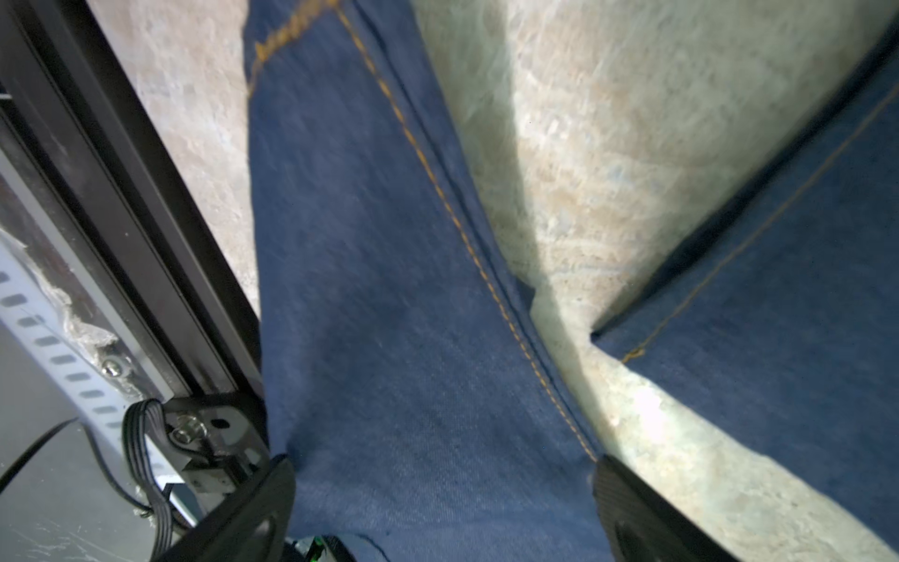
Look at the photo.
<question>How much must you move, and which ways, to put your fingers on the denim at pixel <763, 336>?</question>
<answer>right: 0.110 meters, then up: 0.026 meters, then forward: 0.026 meters</answer>
